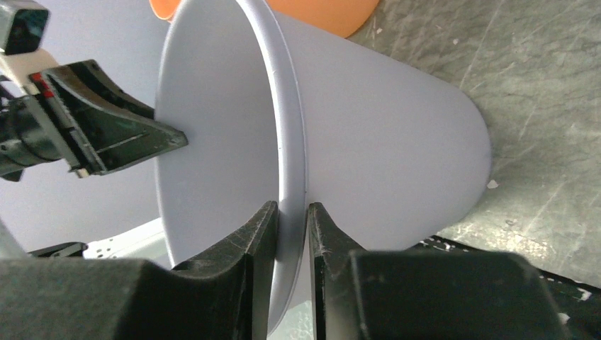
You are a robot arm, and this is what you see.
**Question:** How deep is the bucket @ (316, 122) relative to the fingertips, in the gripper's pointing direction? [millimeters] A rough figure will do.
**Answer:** 28

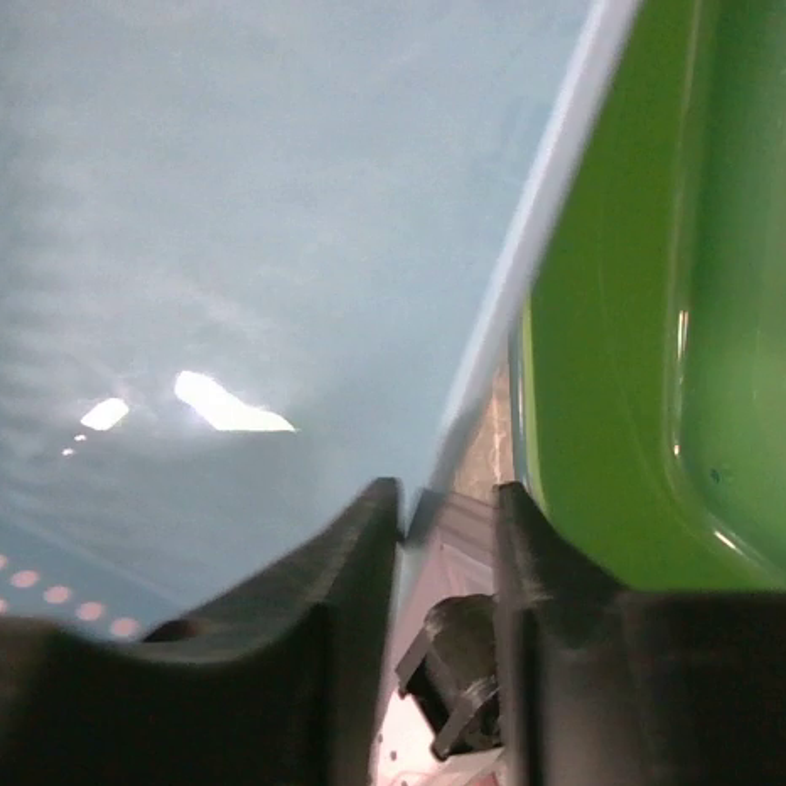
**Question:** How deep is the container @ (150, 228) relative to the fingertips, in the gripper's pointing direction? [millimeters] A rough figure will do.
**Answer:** 86

